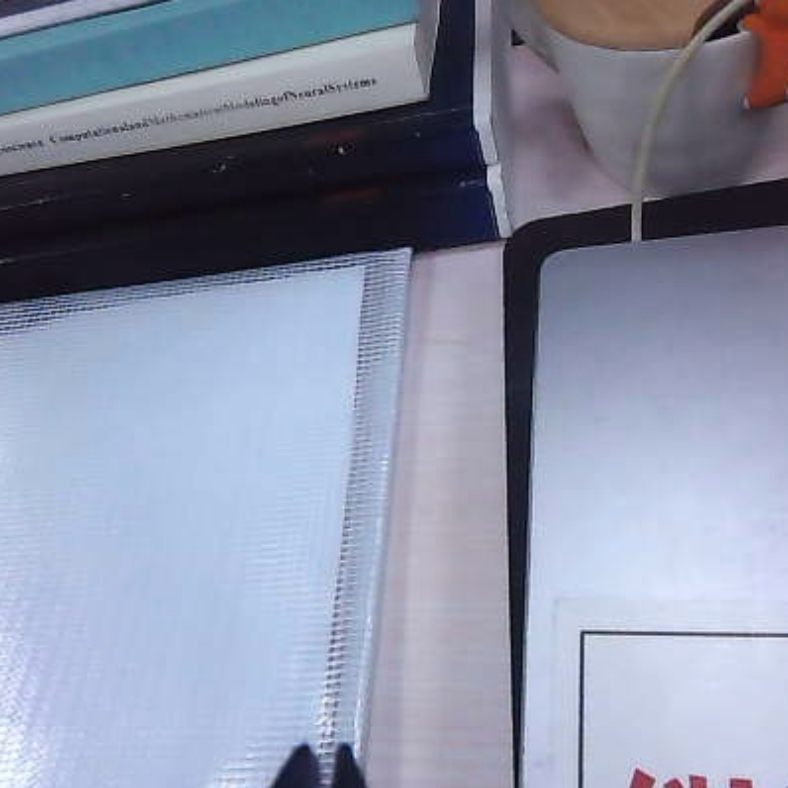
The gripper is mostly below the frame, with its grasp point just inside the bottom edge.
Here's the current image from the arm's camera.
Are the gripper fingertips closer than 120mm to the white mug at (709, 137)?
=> no
